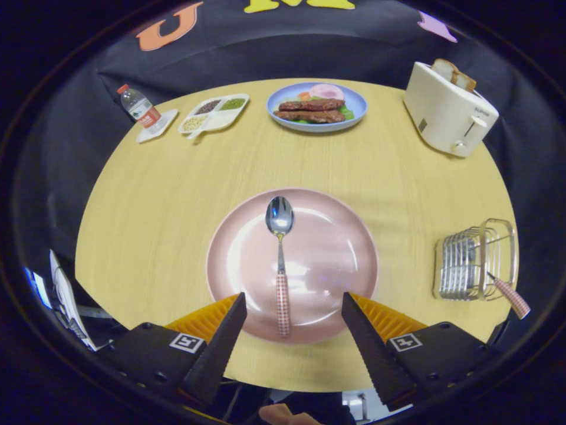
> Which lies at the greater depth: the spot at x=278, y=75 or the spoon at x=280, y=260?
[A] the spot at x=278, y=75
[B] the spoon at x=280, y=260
A
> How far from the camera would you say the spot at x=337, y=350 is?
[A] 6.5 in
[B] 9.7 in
A
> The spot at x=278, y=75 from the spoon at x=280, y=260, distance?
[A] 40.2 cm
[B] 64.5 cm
B
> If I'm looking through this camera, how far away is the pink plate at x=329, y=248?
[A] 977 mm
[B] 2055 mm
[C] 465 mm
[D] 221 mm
D
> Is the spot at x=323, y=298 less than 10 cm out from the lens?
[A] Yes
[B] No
B
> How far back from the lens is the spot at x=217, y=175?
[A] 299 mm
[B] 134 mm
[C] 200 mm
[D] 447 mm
A
